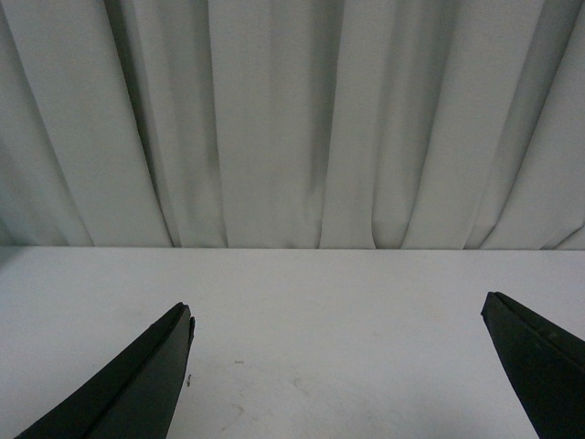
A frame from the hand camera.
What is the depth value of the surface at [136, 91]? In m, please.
about 0.462 m
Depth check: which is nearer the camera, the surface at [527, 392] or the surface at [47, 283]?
the surface at [527, 392]
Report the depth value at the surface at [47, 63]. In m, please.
about 0.419 m
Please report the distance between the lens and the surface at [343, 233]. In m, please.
about 0.568 m
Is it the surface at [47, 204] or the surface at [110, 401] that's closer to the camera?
the surface at [110, 401]
